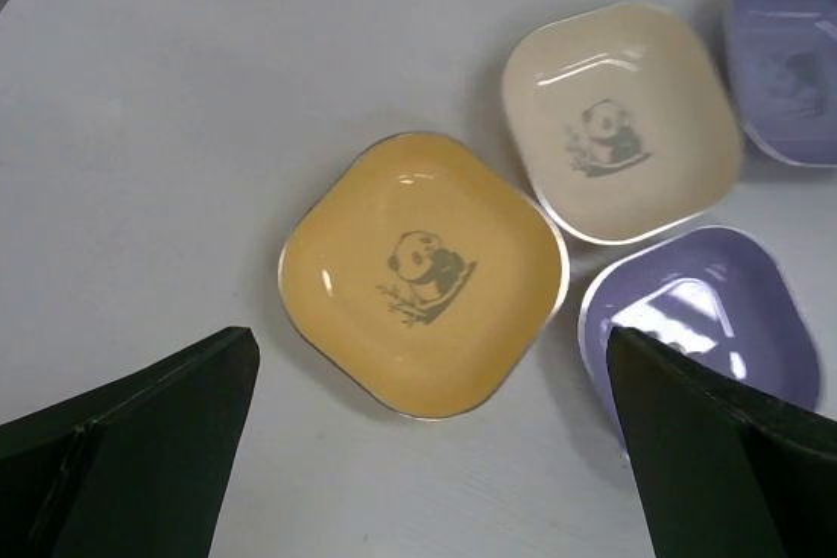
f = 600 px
### Taking min over x of the image's centre point and the cream plate at [619, 110], which would be picked, the centre or the object?
A) the object
B) the centre
B

### Which way should the camera pan to bring the purple plate at [818, 37] to the middle of the frame: right or left?
A) right
B) left
A

